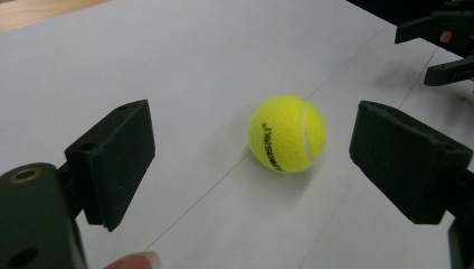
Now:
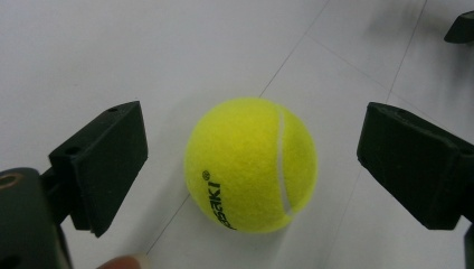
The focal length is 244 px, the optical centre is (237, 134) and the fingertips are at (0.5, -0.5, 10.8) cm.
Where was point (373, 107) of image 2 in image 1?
[365, 105]
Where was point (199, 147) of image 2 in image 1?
[261, 113]
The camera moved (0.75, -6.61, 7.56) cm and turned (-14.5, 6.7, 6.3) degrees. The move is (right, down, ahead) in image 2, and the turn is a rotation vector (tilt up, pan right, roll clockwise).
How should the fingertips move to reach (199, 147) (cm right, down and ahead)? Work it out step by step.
In image 1: (261, 113)
Lens distortion: small
Without the rotation = (261, 113) rotated by (14.5, -6.7, -6.3) degrees = (227, 47)
Shift in y = 47 − 147 = -100 px
Pixels from centre = 47 − 134 = -87 px
Depth = (focal length × move down − pixels from centre × move ahead) ÷ shift = (244 × (-6.61) − (-87) × 7.56) ÷ (-100) = (-1612.84 − (-657.72)) ÷ (-100) = -955.12 ÷ (-100) = 9.6 cm
Right of the camera = (x − centre x) × depth ÷ focal length = (199 − 237) × 9.6 ÷ 244 = -1.5 cm
Down from the camera = (y − centre y) × depth ÷ focal length = (147 − 134) × 9.6 ÷ 244 = 0.5 cm
From the fingertips = (right, down, depth) − fingertips = (-1.5, 0.5, 9.6) − (0.5, -0.5, 10.8) = (-2.0, 1.0, -1.2) cm
Is that point where the fingertips would close? yes
